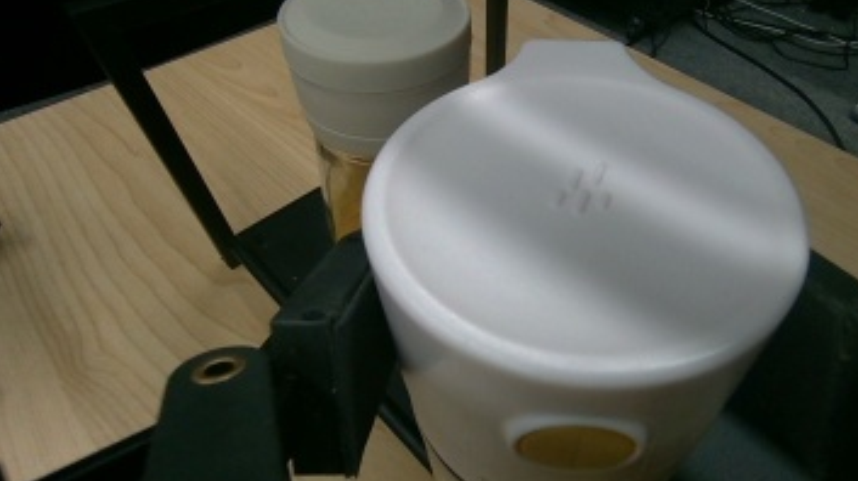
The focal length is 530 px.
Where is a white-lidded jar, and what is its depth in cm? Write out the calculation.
Pixel: (373, 23)
Endpoints: (303, 115), (468, 71)
Apparent size = sqrt((468 - 303)**2 + (115 - 71)**2) = 171 px
Actual size ~ 5.2 cm
Depth = focal length * actual size / apparent size = 530 * 5.2 / 171 = 16.1 cm
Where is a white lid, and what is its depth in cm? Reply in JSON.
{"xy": [586, 234], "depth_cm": 6.8}
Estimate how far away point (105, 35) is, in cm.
18.0
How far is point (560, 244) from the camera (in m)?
0.067
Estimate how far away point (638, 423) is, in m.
0.062
